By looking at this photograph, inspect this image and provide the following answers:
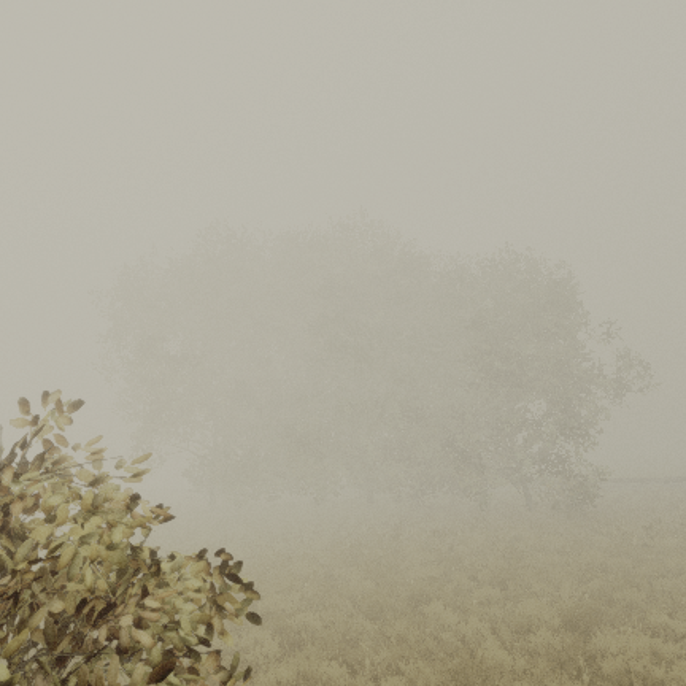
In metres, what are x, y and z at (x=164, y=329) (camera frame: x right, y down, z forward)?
(-10.14, -0.76, 27.54)

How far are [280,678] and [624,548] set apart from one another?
405 inches

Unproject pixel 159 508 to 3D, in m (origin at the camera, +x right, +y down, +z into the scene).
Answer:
(-1.39, 1.25, 3.69)

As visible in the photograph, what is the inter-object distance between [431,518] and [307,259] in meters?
16.2

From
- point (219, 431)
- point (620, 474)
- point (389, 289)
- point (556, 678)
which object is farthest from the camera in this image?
point (620, 474)

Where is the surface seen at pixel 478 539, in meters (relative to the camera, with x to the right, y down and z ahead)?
(4.08, 6.08, 16.46)

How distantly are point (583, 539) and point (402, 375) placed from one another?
9.78 meters

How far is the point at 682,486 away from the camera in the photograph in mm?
31083

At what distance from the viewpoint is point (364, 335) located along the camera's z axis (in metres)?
24.6

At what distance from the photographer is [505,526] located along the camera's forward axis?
63.0 feet

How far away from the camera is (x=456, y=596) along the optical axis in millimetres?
11682

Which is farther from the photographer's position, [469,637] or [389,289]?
[389,289]

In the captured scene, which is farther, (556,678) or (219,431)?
(219,431)

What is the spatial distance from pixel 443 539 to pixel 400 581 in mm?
5089

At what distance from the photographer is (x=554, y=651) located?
781cm

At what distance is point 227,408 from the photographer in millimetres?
27862

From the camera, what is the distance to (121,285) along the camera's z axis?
1164 inches

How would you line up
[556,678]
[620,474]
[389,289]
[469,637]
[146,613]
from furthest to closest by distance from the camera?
[620,474], [389,289], [469,637], [556,678], [146,613]

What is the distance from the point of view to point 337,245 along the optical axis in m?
31.0

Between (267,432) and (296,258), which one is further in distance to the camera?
(296,258)

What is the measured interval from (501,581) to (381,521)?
1024 cm

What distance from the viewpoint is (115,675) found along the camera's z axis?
112 inches

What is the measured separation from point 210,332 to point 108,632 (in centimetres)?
3168
